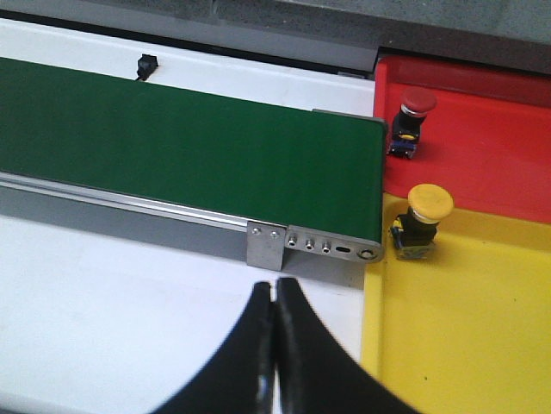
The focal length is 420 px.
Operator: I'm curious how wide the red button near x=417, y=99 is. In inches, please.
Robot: 1.4 in
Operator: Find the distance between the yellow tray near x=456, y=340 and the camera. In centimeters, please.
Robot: 36.2 cm
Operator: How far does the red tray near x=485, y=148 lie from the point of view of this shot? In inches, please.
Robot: 20.3 in
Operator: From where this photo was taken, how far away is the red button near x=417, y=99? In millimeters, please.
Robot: 447 mm
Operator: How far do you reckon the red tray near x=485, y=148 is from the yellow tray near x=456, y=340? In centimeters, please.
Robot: 25.7 cm
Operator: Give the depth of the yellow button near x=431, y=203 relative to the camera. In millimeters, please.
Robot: 360 mm
